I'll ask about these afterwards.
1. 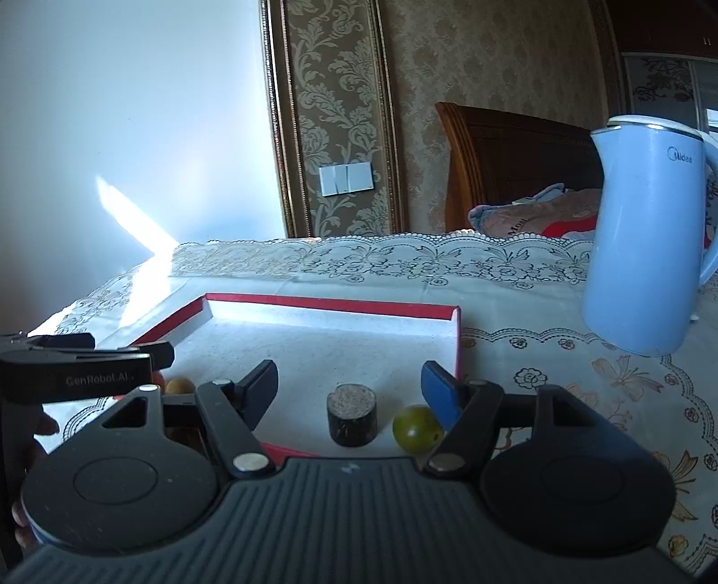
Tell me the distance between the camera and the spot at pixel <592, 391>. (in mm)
Looks like 215 millimetres.
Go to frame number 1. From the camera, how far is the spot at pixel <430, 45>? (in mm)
It's about 1035 millimetres away.
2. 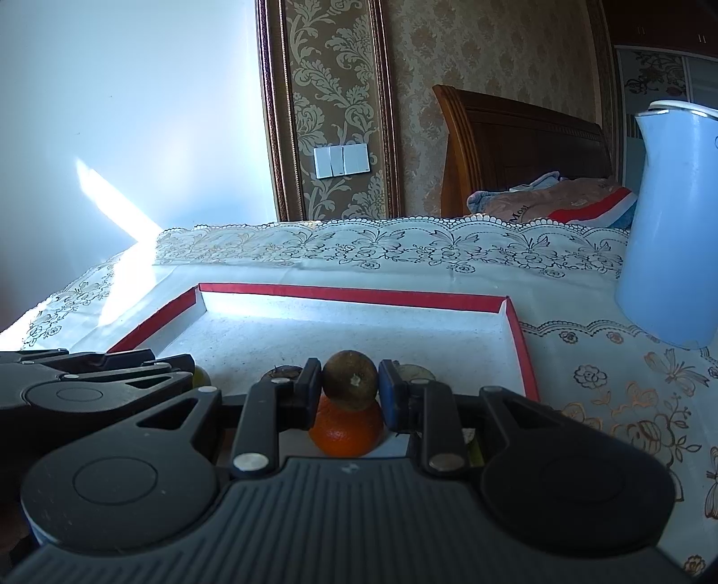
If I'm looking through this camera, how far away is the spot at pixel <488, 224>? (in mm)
It's about 530 millimetres away.
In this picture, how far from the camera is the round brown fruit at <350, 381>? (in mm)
Close to 132 millimetres.
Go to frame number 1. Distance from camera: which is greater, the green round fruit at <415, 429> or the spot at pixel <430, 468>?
I'd go with the green round fruit at <415, 429>.
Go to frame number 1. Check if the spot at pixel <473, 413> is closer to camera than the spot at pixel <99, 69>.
yes
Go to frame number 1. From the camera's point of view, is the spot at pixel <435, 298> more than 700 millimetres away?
no
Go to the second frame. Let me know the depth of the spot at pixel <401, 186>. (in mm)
The spot at pixel <401, 186> sits about 1111 millimetres away.
